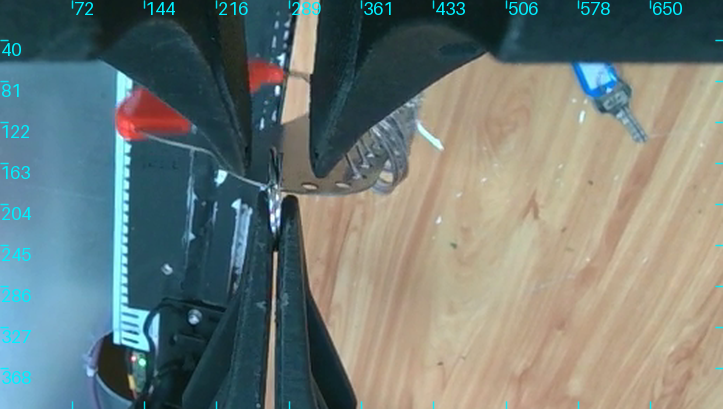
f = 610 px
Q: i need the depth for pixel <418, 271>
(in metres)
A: approx. 0.511m
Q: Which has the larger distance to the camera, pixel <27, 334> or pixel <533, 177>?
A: pixel <27, 334>
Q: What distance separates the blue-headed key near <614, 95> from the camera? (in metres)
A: approx. 0.443m
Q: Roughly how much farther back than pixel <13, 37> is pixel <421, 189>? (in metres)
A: approx. 0.451m
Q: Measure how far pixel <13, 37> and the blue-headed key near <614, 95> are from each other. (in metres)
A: approx. 0.458m
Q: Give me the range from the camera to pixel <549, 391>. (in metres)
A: approx. 0.549m
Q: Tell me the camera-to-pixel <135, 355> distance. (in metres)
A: approx. 0.575m
